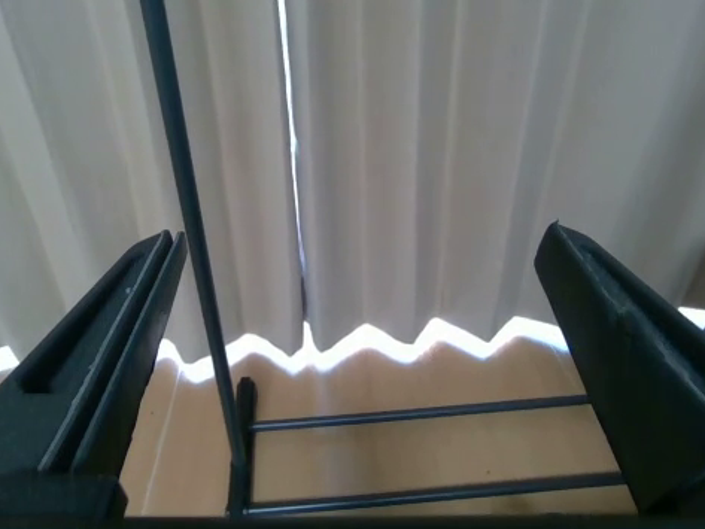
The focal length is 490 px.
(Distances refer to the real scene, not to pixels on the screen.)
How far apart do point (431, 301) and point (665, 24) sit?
55.2cm

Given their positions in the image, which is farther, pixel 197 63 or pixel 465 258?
pixel 465 258

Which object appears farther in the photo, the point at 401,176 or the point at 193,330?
the point at 193,330

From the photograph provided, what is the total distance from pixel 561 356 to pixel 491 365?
0.159 m

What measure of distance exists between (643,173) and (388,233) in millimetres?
431

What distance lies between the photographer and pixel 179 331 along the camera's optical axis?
972mm

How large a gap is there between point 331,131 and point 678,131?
54.7 cm

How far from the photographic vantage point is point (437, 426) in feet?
3.164

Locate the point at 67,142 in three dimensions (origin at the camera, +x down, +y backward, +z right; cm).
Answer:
(-19.0, -72.2, -44.1)

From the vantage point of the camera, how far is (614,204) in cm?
85.7

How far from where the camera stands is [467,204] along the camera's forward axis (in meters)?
0.815

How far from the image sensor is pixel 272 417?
3.144ft

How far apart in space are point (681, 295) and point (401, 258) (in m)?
0.565

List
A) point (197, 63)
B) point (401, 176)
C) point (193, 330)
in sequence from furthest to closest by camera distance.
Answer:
1. point (193, 330)
2. point (401, 176)
3. point (197, 63)

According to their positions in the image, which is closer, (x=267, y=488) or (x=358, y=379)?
(x=267, y=488)

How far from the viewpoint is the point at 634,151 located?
805 mm

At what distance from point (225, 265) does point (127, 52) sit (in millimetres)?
359

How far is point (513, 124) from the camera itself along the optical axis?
2.491 feet

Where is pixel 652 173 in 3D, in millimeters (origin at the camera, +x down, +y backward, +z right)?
(-150, -828, 493)

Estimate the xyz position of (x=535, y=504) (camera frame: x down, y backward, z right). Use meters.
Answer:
(0.406, -0.833, 0.308)

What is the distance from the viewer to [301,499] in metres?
0.824

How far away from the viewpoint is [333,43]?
65.9 centimetres

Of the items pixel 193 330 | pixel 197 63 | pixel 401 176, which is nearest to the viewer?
pixel 197 63
